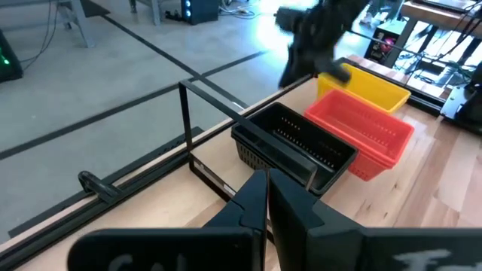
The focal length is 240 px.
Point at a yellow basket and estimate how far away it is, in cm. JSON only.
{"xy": [384, 95], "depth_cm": 51.5}
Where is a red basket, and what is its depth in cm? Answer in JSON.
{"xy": [373, 131], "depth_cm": 44.0}
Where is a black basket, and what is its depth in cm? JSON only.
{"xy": [328, 151], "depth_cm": 38.7}
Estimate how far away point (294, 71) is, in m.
0.424
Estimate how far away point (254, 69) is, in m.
2.614
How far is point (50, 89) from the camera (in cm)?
199.0
